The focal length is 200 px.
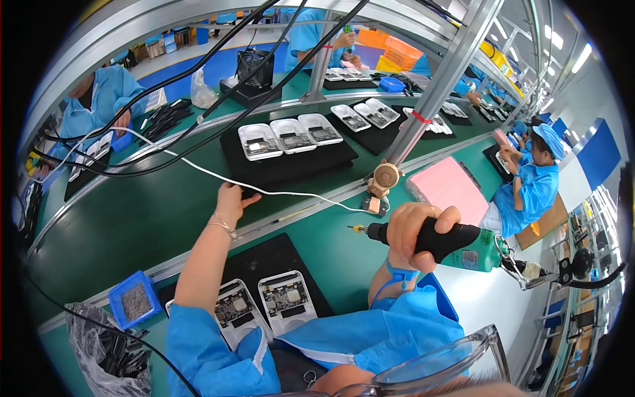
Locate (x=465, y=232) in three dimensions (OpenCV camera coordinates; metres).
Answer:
(0.126, 0.020, 0.147)

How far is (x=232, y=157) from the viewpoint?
19.03 inches

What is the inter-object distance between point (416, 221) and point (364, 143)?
0.55 metres

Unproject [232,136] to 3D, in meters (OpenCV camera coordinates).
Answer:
(-0.251, -0.206, 0.499)

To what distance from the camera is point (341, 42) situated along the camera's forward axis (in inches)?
27.18

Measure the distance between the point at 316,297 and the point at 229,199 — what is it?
274mm

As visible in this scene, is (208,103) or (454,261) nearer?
(454,261)

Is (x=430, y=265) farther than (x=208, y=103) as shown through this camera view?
No

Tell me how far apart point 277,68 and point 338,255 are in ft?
3.87

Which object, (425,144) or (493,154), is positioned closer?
(425,144)

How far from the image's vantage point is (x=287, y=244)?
452 mm

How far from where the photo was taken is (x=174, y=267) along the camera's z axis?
33.7 cm

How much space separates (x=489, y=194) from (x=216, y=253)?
1.32m

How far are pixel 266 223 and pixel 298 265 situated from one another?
0.430 feet

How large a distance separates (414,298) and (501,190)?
1.10 meters

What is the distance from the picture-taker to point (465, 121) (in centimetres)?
103.0

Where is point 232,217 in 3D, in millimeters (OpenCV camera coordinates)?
(-184, 15, 385)

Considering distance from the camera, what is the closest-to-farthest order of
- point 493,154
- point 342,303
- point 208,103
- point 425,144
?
point 342,303
point 208,103
point 425,144
point 493,154

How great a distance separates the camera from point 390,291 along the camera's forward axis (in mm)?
349

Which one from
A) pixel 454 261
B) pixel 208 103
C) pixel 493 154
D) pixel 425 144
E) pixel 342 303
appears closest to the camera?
pixel 454 261

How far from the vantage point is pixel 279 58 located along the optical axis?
992 mm

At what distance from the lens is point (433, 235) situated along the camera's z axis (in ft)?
0.58

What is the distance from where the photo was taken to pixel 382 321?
10.29 inches
